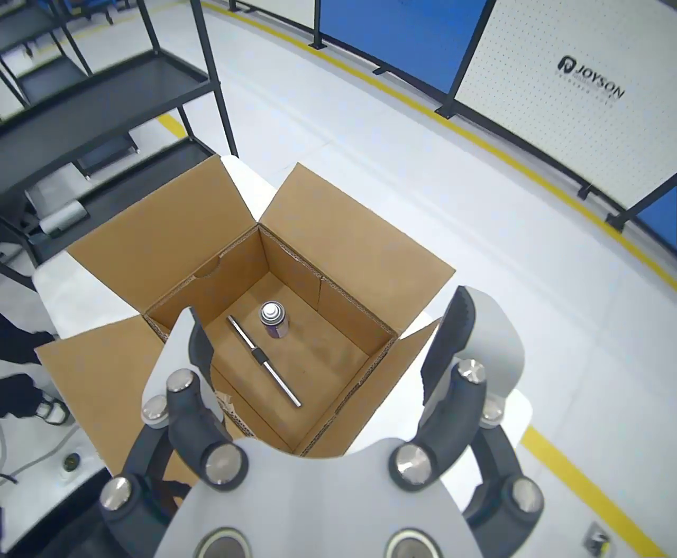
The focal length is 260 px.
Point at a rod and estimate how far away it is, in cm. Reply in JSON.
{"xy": [257, 353], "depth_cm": 48.0}
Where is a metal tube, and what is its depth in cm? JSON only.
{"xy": [217, 87], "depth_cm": 75.7}
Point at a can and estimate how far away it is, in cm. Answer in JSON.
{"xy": [273, 316], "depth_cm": 42.3}
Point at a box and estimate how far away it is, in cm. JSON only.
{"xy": [351, 281], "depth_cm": 38.8}
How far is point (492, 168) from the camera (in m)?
1.77
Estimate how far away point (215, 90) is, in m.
0.76
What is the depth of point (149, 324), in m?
0.38
